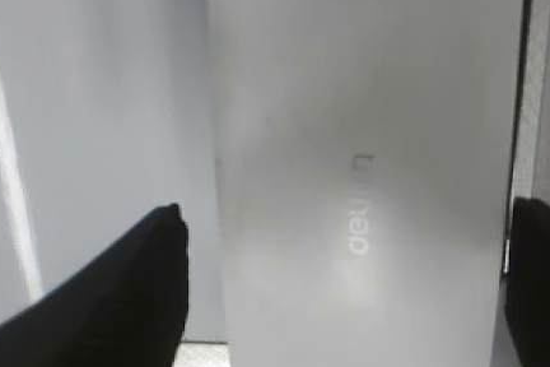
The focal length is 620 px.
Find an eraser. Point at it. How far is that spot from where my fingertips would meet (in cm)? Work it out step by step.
Where the fingertips would meet: at (344, 245), depth ~ 12.1 cm
Eraser: at (367, 139), depth ~ 12.7 cm
Forward = object depth - fingertip depth = 12.7 - 12.1 = 0.6 cm
Right of the fingertips ~ 0.5 cm
Down from the fingertips ~ -2.0 cm
Total distance = sqrt(forward**2 + right**2 + down**2) = sqrt(0.6**2 + 0.5**2 + (-2.0)**2) = 2.1 cm
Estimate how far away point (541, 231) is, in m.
0.104
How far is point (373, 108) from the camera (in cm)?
12.5
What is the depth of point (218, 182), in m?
0.133
